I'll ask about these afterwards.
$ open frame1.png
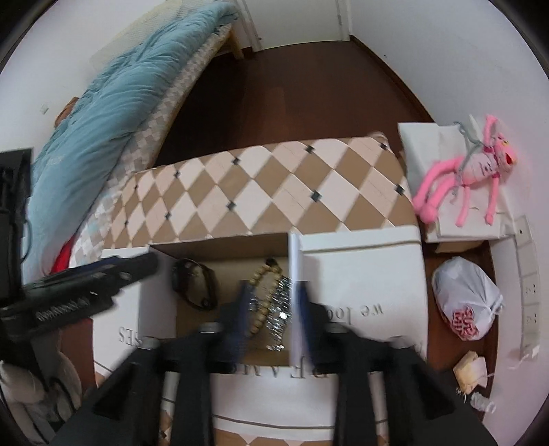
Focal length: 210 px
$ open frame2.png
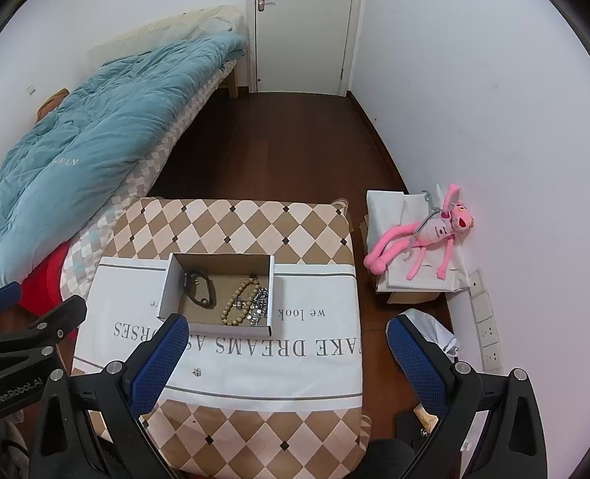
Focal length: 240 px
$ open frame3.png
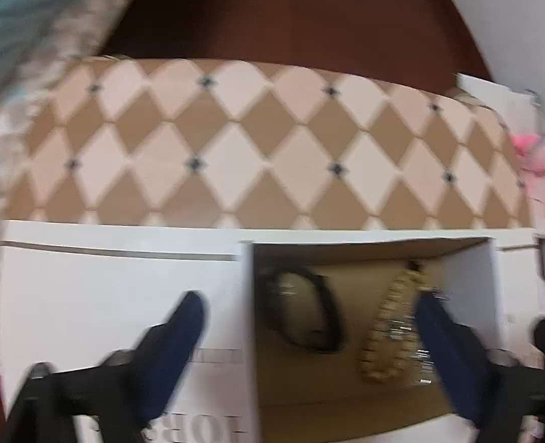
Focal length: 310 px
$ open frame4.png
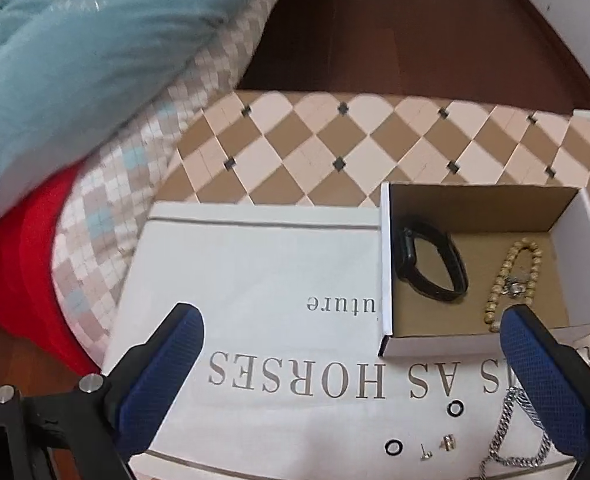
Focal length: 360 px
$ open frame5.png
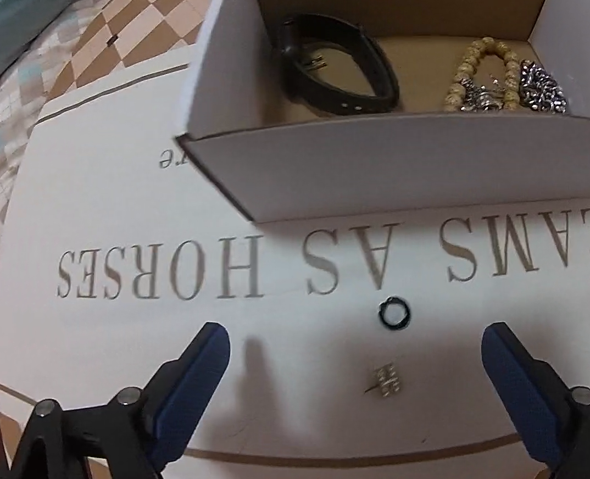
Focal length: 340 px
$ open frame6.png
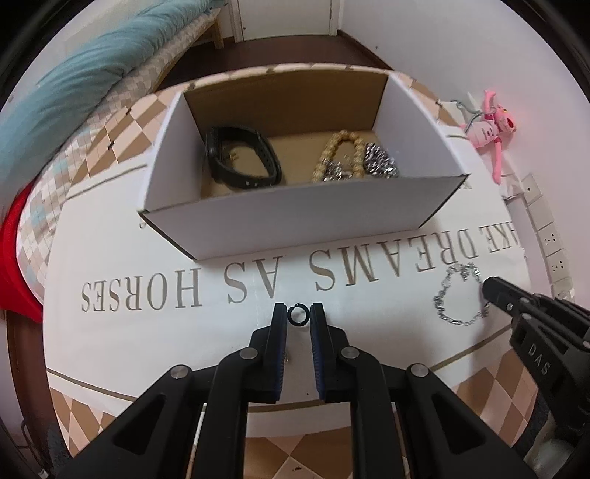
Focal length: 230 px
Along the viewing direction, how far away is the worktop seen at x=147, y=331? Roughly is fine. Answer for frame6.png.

0.14 m

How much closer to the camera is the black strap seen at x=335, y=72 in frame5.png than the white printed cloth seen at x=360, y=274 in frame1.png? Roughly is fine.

0.06 m

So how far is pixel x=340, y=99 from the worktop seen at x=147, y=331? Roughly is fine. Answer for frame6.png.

0.25 m

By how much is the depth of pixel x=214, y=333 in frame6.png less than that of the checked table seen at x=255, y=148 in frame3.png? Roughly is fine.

0.12 m

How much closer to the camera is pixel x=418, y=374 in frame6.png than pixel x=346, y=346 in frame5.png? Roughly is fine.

0.07 m

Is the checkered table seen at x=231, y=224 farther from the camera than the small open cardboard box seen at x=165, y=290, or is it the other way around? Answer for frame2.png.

the checkered table

